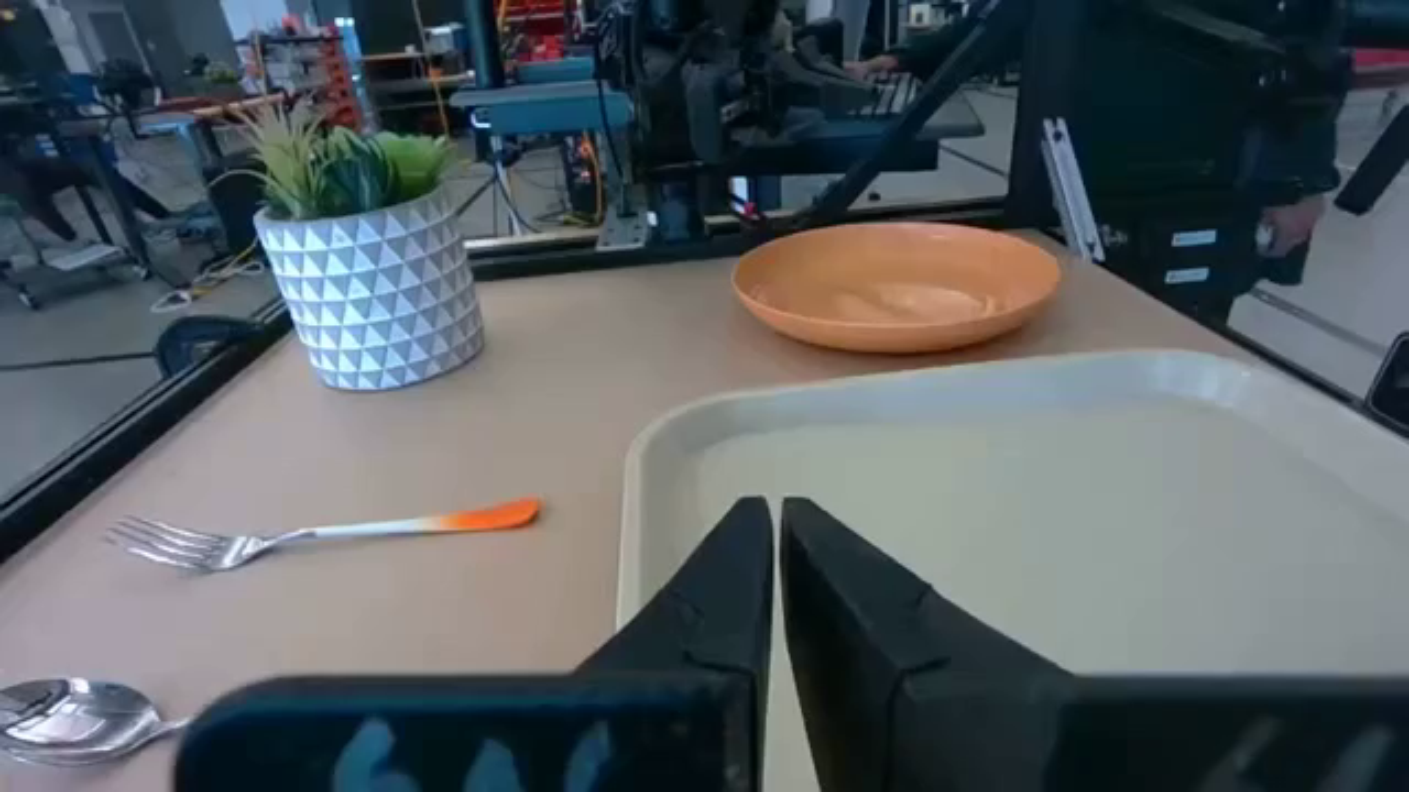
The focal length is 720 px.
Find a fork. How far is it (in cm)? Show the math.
Position in the image: (172, 546)
Opposite edges: (120, 545), (507, 528)
Apparent size = √((507 - 120)² + (545 - 528)²) = 387 px
Physical size ≈ 19.2 cm
Distance = focal length · physical size / apparent size = 720 · 19.2 / 387 = 35.7 cm
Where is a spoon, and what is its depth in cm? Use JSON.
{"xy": [75, 722], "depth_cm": 25.2}
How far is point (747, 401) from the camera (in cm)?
42.6
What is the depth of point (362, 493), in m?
0.414
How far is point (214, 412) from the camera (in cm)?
53.8
